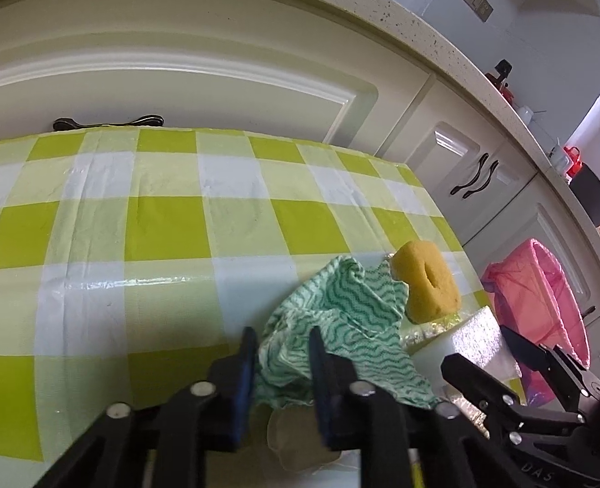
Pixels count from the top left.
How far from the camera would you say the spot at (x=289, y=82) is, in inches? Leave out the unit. 10.8
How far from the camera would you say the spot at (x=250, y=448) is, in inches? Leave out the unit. 4.4
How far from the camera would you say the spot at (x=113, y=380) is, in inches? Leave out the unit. 4.1
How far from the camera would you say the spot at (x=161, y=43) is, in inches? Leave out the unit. 7.5
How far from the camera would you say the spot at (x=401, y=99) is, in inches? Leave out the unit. 12.9
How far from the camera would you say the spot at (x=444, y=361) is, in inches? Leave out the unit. 5.6
